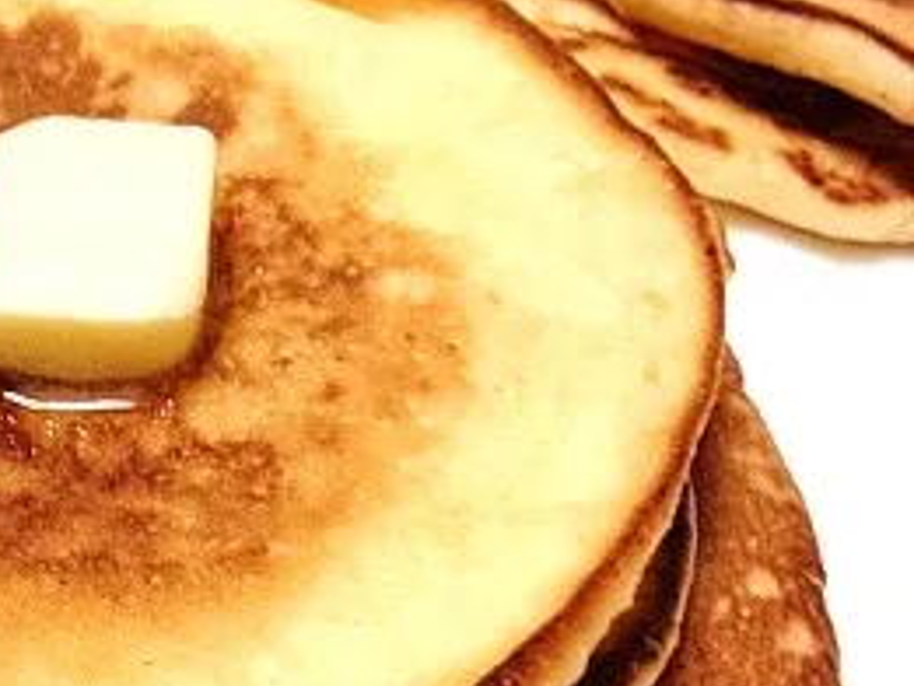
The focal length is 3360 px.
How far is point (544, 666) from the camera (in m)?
0.323
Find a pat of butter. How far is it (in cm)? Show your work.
Pixel: (89, 246)
Edge pixels: (19, 369), (162, 124)
Apparent size = sqrt((162 - 19)^2 + (369 - 124)^2) = 284 px
Real size: about 2.9 cm
Depth = focal length * real size / apparent size = 3360 * 2.9 / 284 = 34.3 cm
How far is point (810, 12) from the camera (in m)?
0.407
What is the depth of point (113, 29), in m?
0.384
